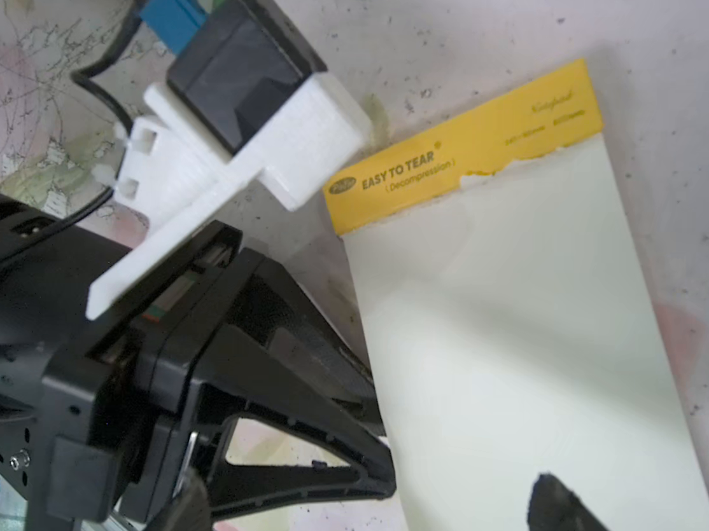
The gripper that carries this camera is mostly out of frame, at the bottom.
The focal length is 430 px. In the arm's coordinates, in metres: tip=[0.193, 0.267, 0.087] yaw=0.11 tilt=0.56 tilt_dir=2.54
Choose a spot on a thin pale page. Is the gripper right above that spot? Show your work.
Thin pale page: at (525, 383)
Where the gripper would land: (448, 390)
Error right in the image: about 0.026 m
Error up in the image: about 0.006 m
Image right, in the arm's axes = (cos(yaw), sin(yaw)) = (cos(0.11), sin(0.11)) = (0.994, 0.110)
Image up, in the arm's axes = (-sin(yaw), cos(yaw)) = (-0.110, 0.994)
Move = error right * image right + error up * image up = 0.026 * (0.994, 0.110) + 0.006 * (-0.110, 0.994) = (0.025, 0.009) m
Target = tip + move = (0.193, 0.267) + (0.025, 0.009) = (0.218, 0.276) m
Length of the move = sqrt(0.025^2 + 0.009^2) = 0.027 m
Lined up (within 0.02 m)? 0.027 >= 0.02, so no
